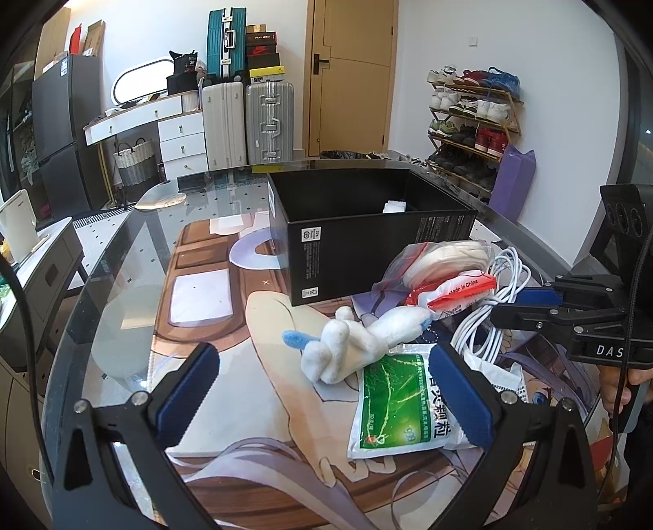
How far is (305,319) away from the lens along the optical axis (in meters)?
0.188

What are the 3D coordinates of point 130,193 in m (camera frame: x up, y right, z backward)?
(0.602, -1.511, -1.439)

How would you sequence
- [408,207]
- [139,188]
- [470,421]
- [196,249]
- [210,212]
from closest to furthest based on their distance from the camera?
[470,421], [196,249], [408,207], [210,212], [139,188]

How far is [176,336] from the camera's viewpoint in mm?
163

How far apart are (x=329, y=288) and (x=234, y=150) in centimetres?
178.0

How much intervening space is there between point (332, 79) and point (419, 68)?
0.832 meters

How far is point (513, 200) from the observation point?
1.124 metres

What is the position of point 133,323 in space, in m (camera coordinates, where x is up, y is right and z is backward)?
(-0.046, -0.167, -0.167)

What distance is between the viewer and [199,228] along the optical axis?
0.954 feet

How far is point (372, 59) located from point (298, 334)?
8.858 feet

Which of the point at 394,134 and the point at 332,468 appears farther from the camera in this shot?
the point at 394,134

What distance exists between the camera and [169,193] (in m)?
0.411

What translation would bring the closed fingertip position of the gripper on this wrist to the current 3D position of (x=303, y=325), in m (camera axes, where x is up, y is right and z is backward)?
(-0.006, -0.016, -0.053)

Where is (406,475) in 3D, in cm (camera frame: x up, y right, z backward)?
(-11.2, 4.4, -9.8)

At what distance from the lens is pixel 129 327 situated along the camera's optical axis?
16.4 cm

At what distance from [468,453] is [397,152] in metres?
2.680

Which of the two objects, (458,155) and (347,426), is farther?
(458,155)

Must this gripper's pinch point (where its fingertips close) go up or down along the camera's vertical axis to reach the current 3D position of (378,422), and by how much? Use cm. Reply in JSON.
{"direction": "down", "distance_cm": 5.0}

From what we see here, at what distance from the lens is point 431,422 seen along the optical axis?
0.112 meters

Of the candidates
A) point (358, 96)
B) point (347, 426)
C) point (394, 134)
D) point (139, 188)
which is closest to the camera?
point (347, 426)

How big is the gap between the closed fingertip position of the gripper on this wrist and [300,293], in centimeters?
6.5

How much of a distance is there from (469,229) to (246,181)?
39.9 cm

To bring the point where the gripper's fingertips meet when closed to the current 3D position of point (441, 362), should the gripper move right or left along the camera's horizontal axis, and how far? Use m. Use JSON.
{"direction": "right", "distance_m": 0.051}

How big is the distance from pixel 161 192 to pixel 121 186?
171.8cm

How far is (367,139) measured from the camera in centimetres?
235.0

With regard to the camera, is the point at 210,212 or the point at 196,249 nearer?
the point at 196,249

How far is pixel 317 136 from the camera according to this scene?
218.0 centimetres
